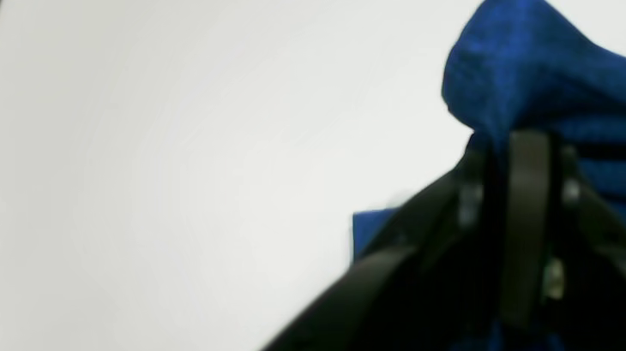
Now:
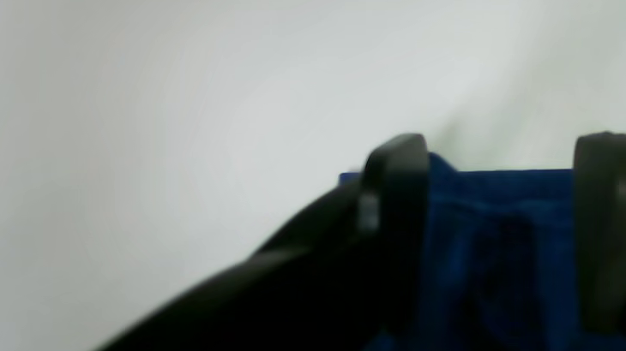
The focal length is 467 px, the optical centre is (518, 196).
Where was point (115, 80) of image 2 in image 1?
[161, 185]
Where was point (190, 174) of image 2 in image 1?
[220, 261]
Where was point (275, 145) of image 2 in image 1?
[294, 233]
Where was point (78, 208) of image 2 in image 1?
[121, 296]
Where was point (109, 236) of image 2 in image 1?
[146, 320]
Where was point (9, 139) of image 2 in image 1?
[68, 240]
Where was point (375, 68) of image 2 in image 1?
[379, 163]
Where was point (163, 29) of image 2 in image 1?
[203, 142]
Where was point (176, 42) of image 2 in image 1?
[213, 151]
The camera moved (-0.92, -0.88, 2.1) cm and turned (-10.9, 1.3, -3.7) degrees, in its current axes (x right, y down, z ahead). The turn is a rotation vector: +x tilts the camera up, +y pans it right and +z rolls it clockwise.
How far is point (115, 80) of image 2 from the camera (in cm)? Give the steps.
In image 1: (161, 185)
Lens distortion: small
With the camera's turn undone = (161, 185) rotated by (10.9, -1.3, 3.7) degrees = (138, 69)
Shift in x = 138 - 115 = 23 px
Pixels from centre = 138 - 518 = -380 px
Depth = (focal length × move right - pixels from centre × move ahead) / shift = (467 × (-0.92) - (-380) × 2.1) / 23 = (-429.64 - (-798)) / 23 = 368.36 / 23 = 16.0 cm
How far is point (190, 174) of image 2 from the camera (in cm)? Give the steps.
In image 1: (220, 261)
Lens distortion: small
With the camera's turn undone = (220, 261) rotated by (10.9, -1.3, 3.7) degrees = (205, 152)
Shift in y = 152 - 174 = -22 px
Pixels from centre = 152 - 196 = -44 px
Depth = (focal length × move down - pixels from centre × move ahead) / shift = (467 × (-0.88) - (-44) × 2.1) / (-22) = (-410.96 - (-92.4)) / (-22) = -318.56 / (-22) = 14.5 cm
